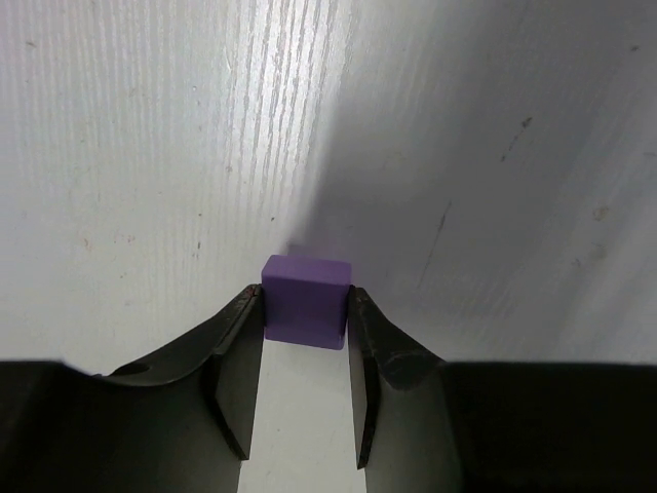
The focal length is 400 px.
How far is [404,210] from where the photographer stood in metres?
0.146

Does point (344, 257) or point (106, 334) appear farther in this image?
point (106, 334)

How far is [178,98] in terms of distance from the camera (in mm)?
139

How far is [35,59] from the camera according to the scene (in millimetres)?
140

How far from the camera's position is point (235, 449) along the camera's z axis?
0.327 feet

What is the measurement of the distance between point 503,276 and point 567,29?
0.083 meters

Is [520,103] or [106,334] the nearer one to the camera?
[520,103]

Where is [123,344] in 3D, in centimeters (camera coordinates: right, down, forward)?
(-9.8, 4.7, 19.9)

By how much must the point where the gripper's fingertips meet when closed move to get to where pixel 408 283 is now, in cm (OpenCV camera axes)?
(4.0, -0.3, 1.1)

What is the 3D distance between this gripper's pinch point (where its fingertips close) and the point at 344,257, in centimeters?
2.2

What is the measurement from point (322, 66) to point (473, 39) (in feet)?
0.151

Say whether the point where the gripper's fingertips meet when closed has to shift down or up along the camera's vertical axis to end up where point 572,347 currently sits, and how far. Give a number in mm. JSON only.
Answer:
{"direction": "down", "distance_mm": 23}

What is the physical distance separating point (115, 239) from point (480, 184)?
5.81 inches

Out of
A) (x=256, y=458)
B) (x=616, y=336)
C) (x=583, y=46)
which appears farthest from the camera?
(x=256, y=458)

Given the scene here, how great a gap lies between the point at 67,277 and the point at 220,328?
0.410 ft

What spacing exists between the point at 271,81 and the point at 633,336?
0.550ft

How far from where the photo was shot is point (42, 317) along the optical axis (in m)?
0.199

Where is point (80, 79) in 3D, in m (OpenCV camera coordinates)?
(-0.085, -0.060, 0.141)

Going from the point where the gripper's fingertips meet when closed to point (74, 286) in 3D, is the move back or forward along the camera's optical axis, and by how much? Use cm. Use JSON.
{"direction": "forward", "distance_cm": 3.7}

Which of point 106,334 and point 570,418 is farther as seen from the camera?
point 106,334

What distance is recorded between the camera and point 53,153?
156 mm

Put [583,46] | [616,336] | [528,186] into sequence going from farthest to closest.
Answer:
[616,336]
[528,186]
[583,46]

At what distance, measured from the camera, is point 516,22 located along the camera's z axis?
11.6 cm

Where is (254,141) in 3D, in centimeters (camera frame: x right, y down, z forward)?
(-2.4, -3.9, 14.3)

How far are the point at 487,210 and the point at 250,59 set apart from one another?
95mm

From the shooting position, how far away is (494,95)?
125 mm

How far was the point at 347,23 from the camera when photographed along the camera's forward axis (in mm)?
122
